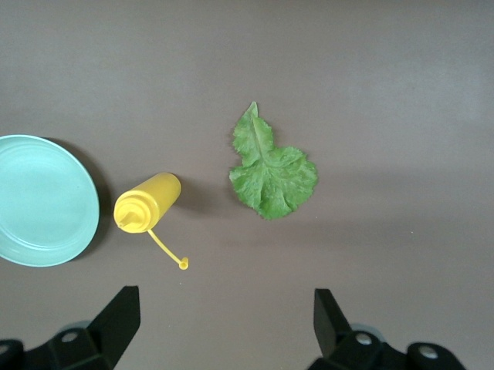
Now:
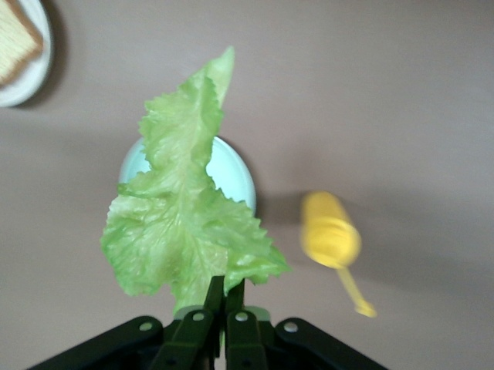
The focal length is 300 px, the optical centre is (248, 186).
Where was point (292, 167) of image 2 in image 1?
[129, 156]
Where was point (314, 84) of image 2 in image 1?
[129, 77]
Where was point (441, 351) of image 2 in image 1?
[295, 291]
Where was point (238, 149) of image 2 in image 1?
[76, 148]
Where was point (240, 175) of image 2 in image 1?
[80, 172]
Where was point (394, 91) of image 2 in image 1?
[199, 74]
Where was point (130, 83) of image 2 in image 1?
out of view
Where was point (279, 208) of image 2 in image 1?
hidden
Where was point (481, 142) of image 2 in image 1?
[278, 108]
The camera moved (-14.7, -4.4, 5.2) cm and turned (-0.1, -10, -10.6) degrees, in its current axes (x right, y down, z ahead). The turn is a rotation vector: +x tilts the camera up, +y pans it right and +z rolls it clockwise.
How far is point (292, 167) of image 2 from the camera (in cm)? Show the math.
Match in image 1: (129, 156)
Lens distortion: small
Corrected for the turn = (129, 156) rotated by (0.1, 10, 10.6) degrees = (193, 141)
Parallax in x = 193 - 292 = -99 px
Pixels from centre = 193 - 248 = -55 px
Depth = (focal length * move right - pixels from centre * move ahead) / parallax = (300 * (-14.7) - (-55) * 5.2) / (-99) = (-4410 - (-286)) / (-99) = -4124 / (-99) = 41.7 cm
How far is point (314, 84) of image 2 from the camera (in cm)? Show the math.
Match in image 1: (129, 77)
Lens distortion: small
Corrected for the turn = (129, 77) rotated by (0.1, 10, 10.6) degrees = (207, 67)
Parallax in x = 207 - 314 = -107 px
Pixels from centre = 207 - 248 = -41 px
Depth = (focal length * move right - pixels from centre * move ahead) / parallax = (300 * (-14.7) - (-41) * 5.2) / (-107) = (-4410 - (-213.2)) / (-107) = -4196.8 / (-107) = 39.2 cm
